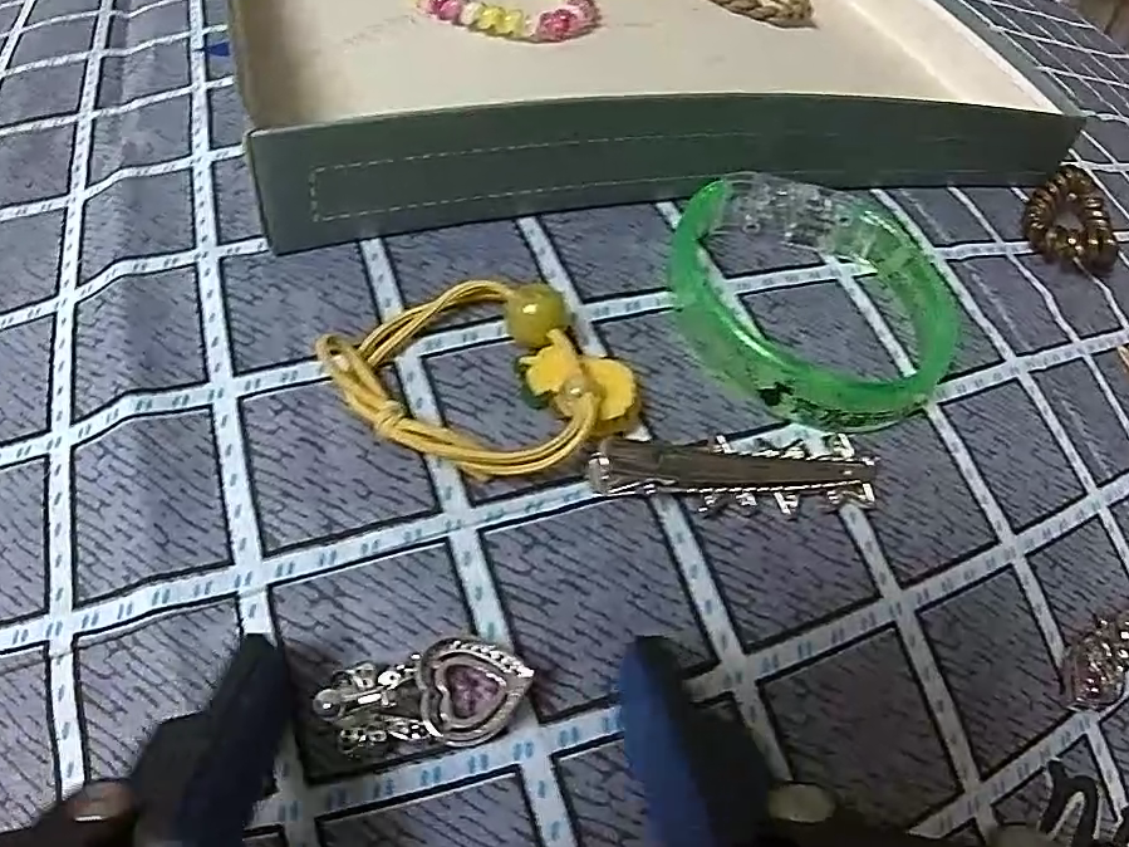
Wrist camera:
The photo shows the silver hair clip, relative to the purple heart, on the right.
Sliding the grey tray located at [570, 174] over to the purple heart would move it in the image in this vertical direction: down.
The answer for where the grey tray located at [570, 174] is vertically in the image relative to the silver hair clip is up.
